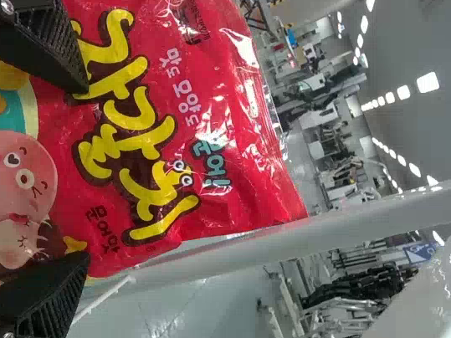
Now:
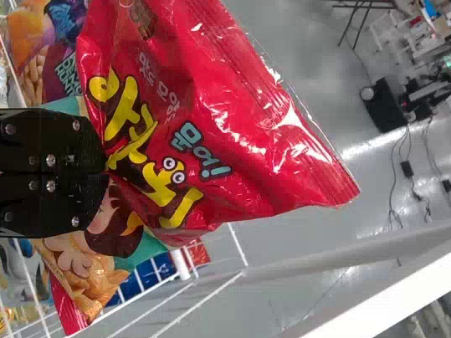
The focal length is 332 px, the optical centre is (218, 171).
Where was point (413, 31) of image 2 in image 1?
[277, 54]
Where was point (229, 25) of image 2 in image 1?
moved
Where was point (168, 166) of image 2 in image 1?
moved
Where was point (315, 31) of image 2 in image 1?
hidden
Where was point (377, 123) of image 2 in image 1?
hidden
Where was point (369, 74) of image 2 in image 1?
hidden
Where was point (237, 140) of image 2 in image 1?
moved
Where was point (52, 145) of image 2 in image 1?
moved
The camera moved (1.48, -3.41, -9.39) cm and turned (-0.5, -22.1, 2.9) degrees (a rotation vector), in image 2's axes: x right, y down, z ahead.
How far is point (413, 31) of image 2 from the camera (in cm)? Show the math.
In image 1: (277, 54)
Lens distortion: small
Corrected for the turn = (277, 54) rotated by (0.5, 22.1, -2.9) degrees = (420, 25)
Parallax in x = 420 - 413 = 7 px, too small to triangulate
Depth ≈ 493.9 cm
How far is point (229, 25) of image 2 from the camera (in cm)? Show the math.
In image 1: it moved, so can't triangulate
Depth ≈ 14.6 cm
